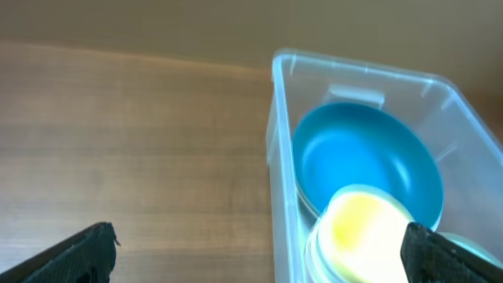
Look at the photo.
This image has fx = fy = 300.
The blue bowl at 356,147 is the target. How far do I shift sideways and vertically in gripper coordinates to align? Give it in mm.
Right by 145 mm; down by 149 mm
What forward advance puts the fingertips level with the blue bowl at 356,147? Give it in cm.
32.4 cm
